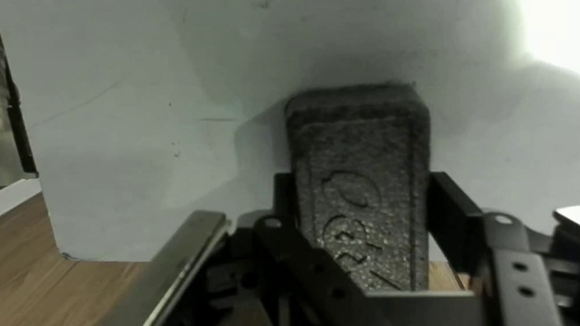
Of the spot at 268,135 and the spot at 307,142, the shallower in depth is the spot at 307,142.
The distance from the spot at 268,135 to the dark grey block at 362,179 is 4.7 centimetres.
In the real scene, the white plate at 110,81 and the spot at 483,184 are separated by 16.3 centimetres, point to point.
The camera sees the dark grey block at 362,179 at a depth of 15.5 centimetres.
